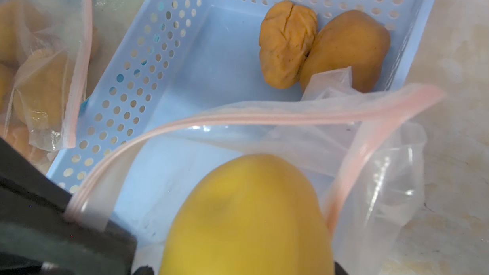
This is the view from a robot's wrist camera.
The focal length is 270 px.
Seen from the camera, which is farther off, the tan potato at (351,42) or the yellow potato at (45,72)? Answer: yellow potato
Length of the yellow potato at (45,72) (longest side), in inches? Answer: 3.4
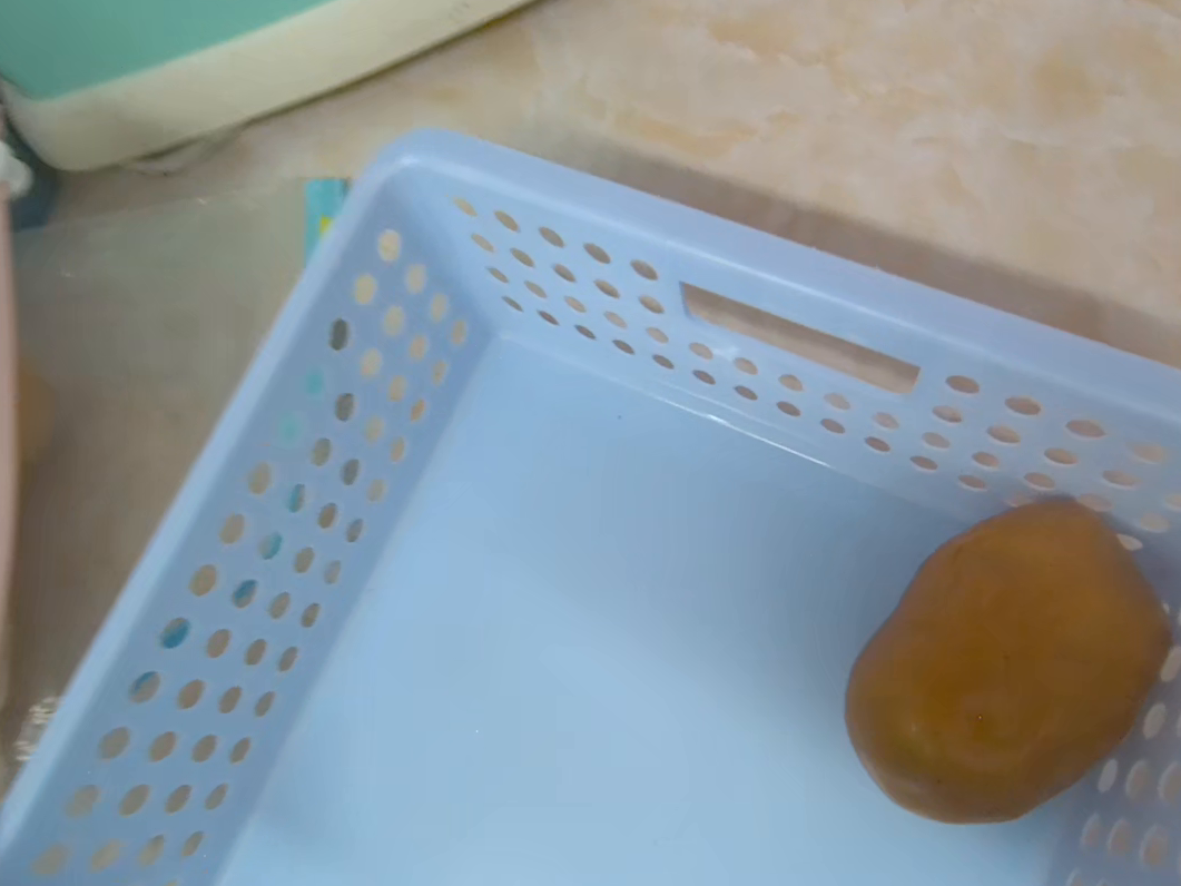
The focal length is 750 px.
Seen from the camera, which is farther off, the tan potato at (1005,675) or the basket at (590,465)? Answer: basket
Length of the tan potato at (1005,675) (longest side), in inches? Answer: 3.3
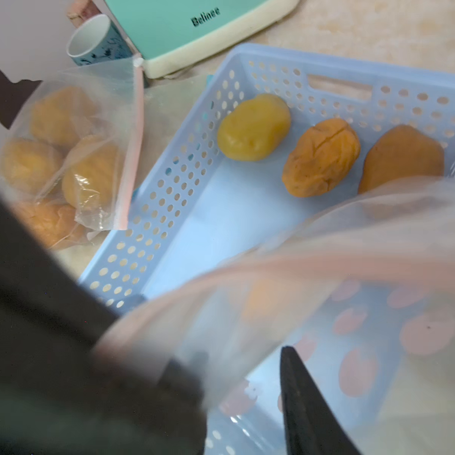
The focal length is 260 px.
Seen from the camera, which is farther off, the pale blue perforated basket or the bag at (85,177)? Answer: pale blue perforated basket
